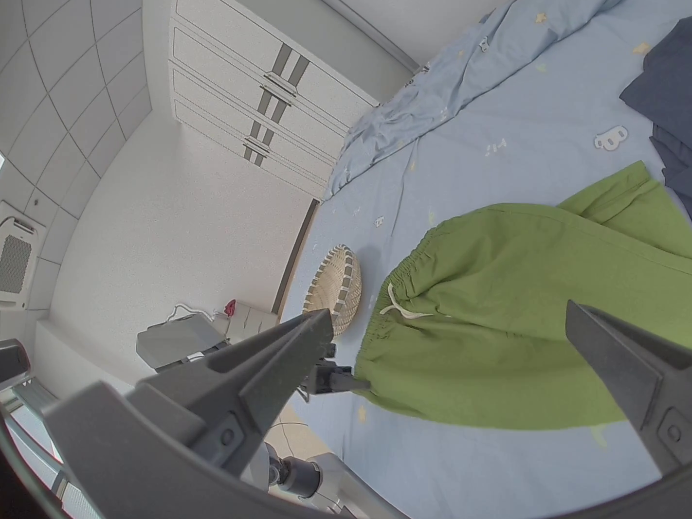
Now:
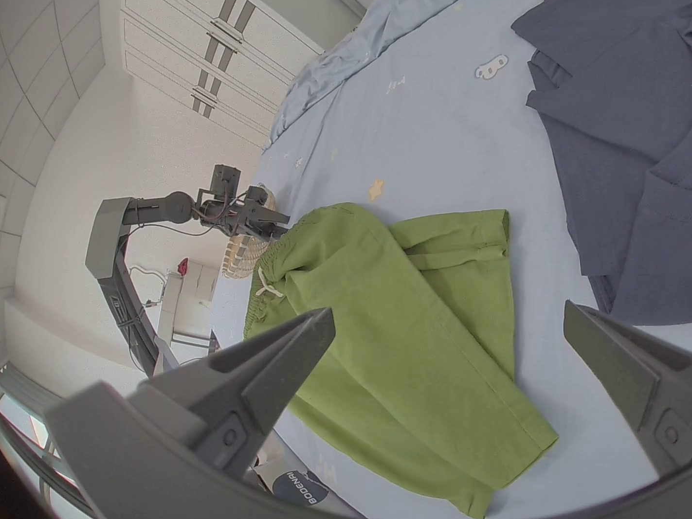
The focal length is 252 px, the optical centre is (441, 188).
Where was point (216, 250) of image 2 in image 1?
[265, 294]
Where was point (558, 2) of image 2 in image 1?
[662, 72]
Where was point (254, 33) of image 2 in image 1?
[308, 87]
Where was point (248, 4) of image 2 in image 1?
[302, 59]
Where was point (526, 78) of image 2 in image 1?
[652, 154]
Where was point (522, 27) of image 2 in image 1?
[633, 99]
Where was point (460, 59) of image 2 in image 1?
[569, 127]
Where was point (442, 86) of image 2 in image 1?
[558, 156]
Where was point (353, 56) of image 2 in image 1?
[427, 114]
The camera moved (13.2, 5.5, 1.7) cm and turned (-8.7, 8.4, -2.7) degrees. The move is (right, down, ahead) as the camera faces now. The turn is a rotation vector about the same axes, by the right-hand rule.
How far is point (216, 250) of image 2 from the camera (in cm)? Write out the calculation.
Same point in image 1: (265, 294)
Lens distortion: too large to triangulate
Depth ≈ 239.9 cm
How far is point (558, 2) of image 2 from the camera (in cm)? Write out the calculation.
Same point in image 1: (662, 72)
Lens distortion: too large to triangulate
Depth ≈ 27.8 cm
